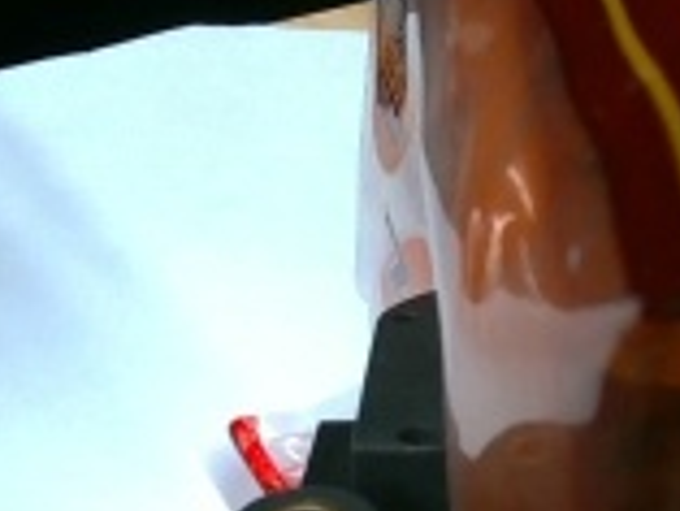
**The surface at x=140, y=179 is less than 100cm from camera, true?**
Yep.

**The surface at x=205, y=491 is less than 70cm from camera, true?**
Yep.

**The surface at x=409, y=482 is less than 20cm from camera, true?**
Yep.

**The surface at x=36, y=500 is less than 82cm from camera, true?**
Yep.

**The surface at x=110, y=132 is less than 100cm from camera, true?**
Yep.

